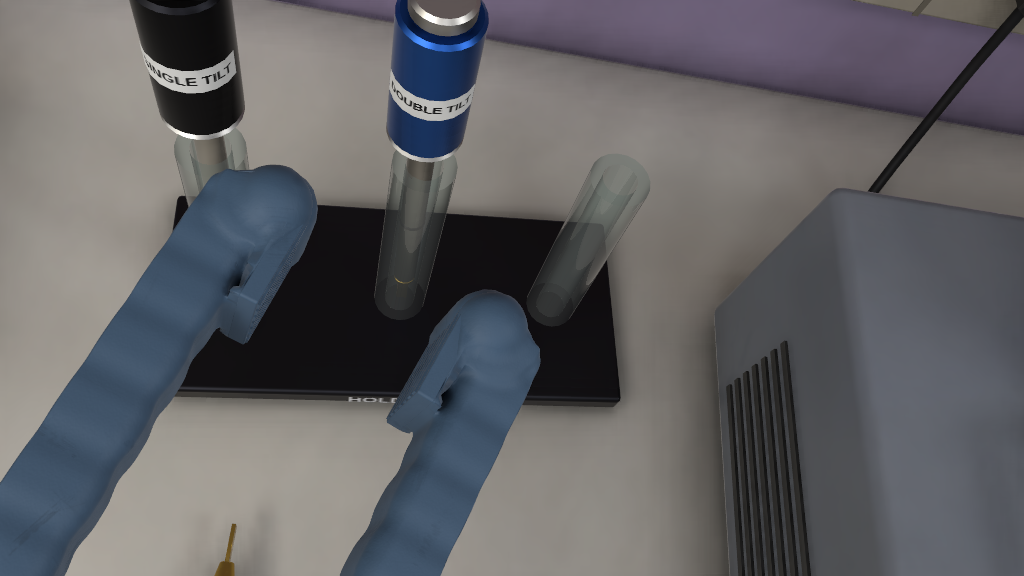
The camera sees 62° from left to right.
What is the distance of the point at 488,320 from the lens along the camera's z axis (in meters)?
0.263

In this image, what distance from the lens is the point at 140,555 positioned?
16.79 inches

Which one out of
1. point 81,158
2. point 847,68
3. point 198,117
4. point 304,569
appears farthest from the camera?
point 847,68

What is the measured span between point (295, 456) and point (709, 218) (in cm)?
31.2

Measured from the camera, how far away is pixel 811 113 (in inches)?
25.49

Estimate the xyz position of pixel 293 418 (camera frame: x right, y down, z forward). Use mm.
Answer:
(-120, 71, 471)

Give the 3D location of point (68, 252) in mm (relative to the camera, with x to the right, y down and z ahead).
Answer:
(-251, -20, 486)

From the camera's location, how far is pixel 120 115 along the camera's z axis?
531mm

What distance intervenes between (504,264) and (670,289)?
0.113 meters

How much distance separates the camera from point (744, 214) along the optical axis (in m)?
0.593

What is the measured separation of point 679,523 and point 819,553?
0.387 feet

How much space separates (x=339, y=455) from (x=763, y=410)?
22.8 cm

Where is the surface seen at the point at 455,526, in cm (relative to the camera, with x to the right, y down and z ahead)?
(-1.6, 6.7, 24.3)

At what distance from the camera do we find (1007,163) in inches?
26.20

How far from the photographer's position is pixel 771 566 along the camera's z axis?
1.363 ft

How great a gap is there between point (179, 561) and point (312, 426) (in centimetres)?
9.3

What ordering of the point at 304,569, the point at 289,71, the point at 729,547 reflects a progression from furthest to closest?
1. the point at 289,71
2. the point at 729,547
3. the point at 304,569

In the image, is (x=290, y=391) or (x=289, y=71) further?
(x=289, y=71)

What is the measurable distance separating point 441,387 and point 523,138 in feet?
1.163

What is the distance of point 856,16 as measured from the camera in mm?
583

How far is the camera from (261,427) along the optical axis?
0.465 metres

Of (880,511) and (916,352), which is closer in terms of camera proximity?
(880,511)

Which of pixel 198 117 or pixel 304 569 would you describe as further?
pixel 304 569
